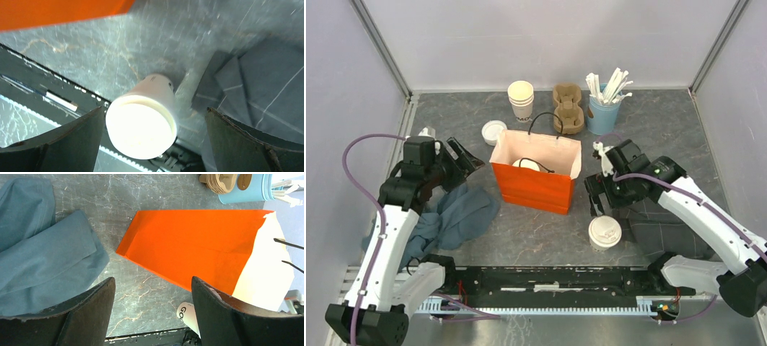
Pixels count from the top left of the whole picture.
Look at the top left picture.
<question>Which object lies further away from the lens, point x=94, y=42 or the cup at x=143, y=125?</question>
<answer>Point x=94, y=42.</answer>
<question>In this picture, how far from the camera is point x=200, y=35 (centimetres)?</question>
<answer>26.5 centimetres.</answer>
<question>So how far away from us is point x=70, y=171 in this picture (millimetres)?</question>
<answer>90 millimetres.</answer>
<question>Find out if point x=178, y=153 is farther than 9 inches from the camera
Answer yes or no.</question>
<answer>Yes.</answer>
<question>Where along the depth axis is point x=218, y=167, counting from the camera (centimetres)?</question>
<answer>11.8 centimetres.</answer>
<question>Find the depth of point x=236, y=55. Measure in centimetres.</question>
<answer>26.4 centimetres.</answer>
